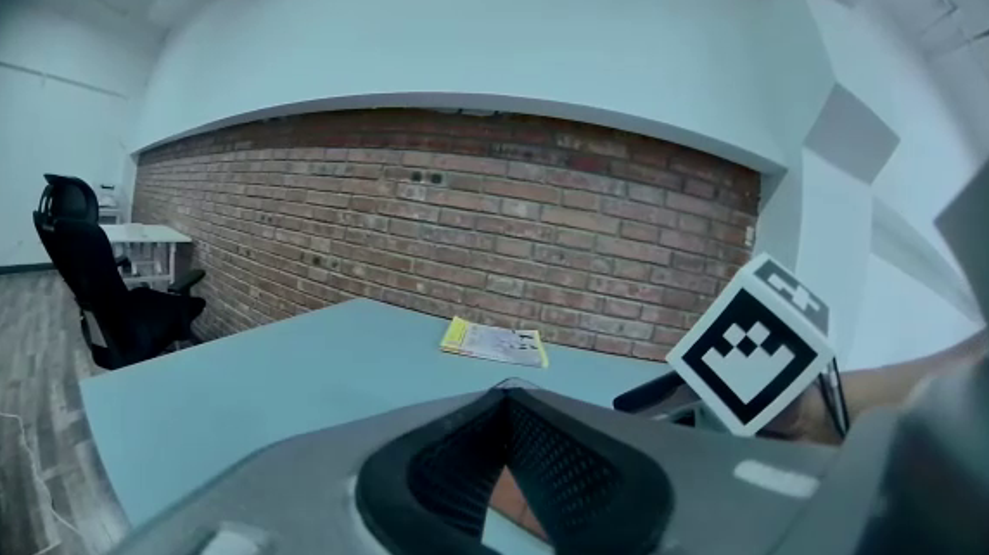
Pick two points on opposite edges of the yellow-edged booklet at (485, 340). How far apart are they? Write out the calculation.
Physical size ≈ 26.6 cm
Edge pixels: (445, 333), (545, 351)
Size in the image = √((545 - 445)² + (351 - 333)²) = 102 px
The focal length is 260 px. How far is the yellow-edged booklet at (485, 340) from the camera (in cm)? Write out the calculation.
Depth = focal length · physical size / size in the image = 260 · 26.6 / 102 = 67.8 cm
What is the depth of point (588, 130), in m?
0.727
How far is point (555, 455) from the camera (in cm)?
7.4
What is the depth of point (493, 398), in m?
0.099
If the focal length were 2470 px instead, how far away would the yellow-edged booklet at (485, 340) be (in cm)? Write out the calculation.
Depth = focal length · physical size / size in the image = 2470 · 26.6 / 102 = 644.1 cm
